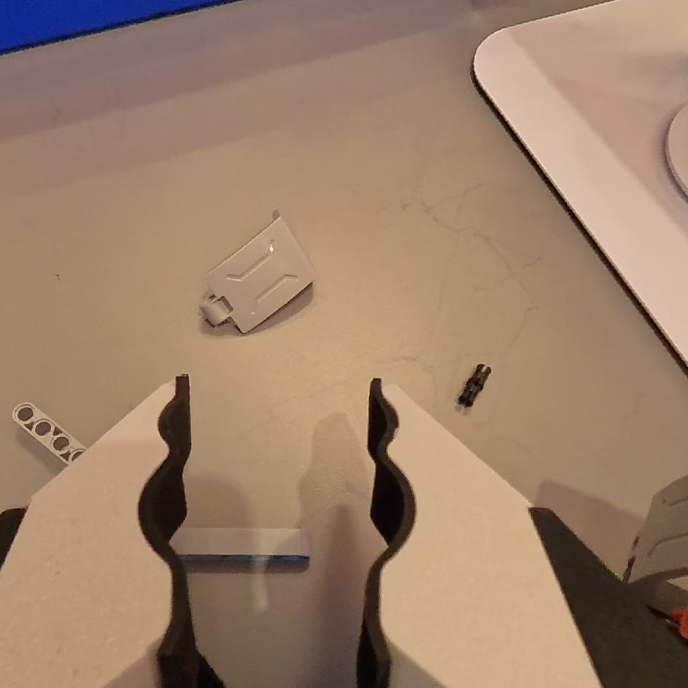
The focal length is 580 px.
What's the distance between the grey table seen at (111, 167) and the light grey holed beam seen at (44, 430)? Roughly is fine. Tell me briefly.
Straight line: 116 mm.
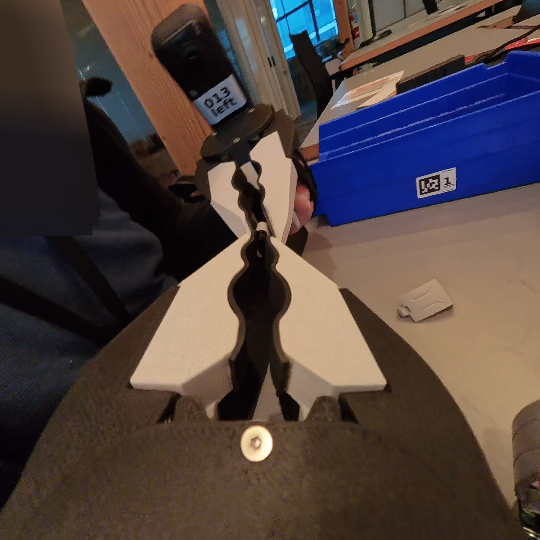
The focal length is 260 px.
What's the distance between the blue bin seen at (439, 137) and the surface at (496, 458)? Roughly is fine. Tell me briefly.
Straight line: 279 mm.
